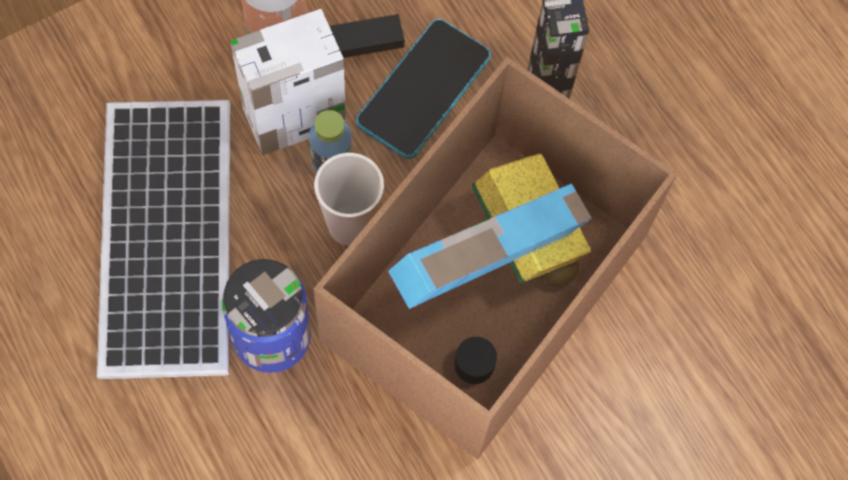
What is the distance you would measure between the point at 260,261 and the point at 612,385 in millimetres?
383

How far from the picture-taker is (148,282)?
1508 mm

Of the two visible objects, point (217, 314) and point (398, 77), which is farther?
point (398, 77)

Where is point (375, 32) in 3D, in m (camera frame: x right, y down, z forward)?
(-0.053, -0.226, 1.614)

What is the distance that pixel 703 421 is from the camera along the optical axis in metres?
1.49

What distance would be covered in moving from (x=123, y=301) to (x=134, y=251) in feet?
0.18

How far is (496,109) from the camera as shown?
4.984 feet

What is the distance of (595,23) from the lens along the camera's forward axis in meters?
1.65

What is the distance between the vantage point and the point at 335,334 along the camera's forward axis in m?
1.44

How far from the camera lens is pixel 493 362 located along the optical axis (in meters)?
1.47

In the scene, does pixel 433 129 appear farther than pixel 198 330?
Yes

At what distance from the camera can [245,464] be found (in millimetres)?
1464

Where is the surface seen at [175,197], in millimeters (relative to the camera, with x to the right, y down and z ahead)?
(-258, -44, 1541)

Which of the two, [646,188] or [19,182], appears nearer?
[646,188]

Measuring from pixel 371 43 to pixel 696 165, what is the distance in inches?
14.74

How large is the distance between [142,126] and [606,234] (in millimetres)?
502

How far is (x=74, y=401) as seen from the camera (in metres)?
1.48
